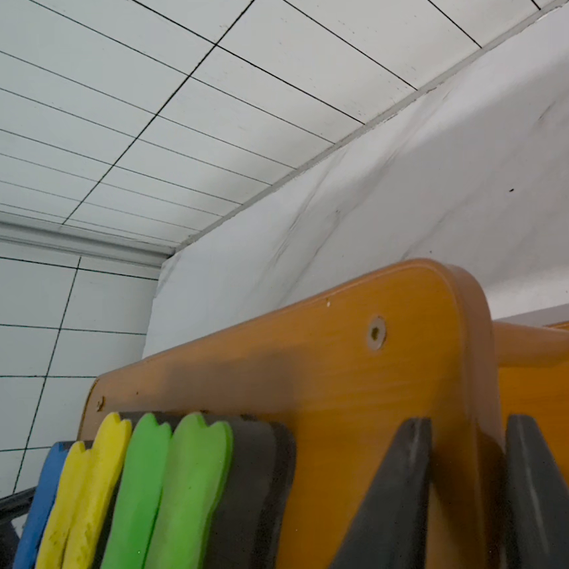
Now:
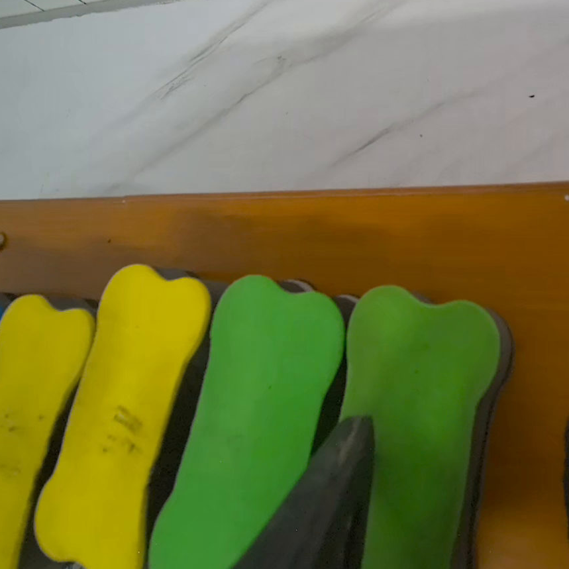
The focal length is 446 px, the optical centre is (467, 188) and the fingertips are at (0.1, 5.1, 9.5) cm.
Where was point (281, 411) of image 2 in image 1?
[139, 525]
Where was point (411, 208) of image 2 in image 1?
[252, 337]
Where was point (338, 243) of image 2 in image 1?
[222, 375]
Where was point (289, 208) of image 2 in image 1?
[206, 351]
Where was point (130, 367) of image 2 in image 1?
[95, 492]
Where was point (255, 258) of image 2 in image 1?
[190, 394]
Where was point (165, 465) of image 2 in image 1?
out of view
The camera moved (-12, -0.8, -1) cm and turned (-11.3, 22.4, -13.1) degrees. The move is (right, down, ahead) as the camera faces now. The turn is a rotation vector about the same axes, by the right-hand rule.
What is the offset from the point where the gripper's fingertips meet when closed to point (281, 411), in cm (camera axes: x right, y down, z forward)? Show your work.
Match in image 1: (139, 525)
Lens distortion: small
Without the rotation = (139, 525) rotated by (11.3, -22.4, 13.1) degrees = (-278, 407)
Disparity in x = -278 − 281 = -559 px
Pixels from centre = -278 − 467 = -745 px
Depth = (focal length × move right − pixels from centre × move ahead) ÷ disparity = (446 × (-12) − (-745) × (-1)) ÷ (-559) = (-5352 − 745) ÷ (-559) = -6097 ÷ (-559) = 10.9 cm
Right of the camera ≈ -4.5 cm
Down from the camera ≈ 5.1 cm
From the fingertips = (right, down, depth) − fingertips = (-4.5, 5.1, 10.9) − (0.1, 5.1, 9.5) = (-4.6, 0.0, 1.4) cm
Between the fingers? maybe
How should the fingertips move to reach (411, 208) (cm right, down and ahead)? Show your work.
Match in image 1: (252, 337)
Lens distortion: small
Without the rotation = (252, 337) rotated by (11.3, -22.4, 13.1) degrees = (-43, 187)
Disparity in x = -43 − 411 = -454 px
Pixels from centre = -43 − 467 = -510 px
Depth = (focal length × move right − pixels from centre × move ahead) ÷ disparity = (446 × (-12) − (-510) × (-1)) ÷ (-454) = (-5352 − 510) ÷ (-454) = -5862 ÷ (-454) = 12.9 cm
Right of the camera = (x − centre x) × depth ÷ focal length = (411 − 467) × 12.9 ÷ 446 = -1.6 cm
Down from the camera = (y − centre y) × depth ÷ focal length = (208 − 188) × 12.9 ÷ 446 = 0.6 cm
From the fingertips = (right, down, depth) − fingertips = (-1.6, 0.6, 12.9) − (0.1, 5.1, 9.5) = (-1.7, -4.5, 3.4) cm
Between the fingers? no
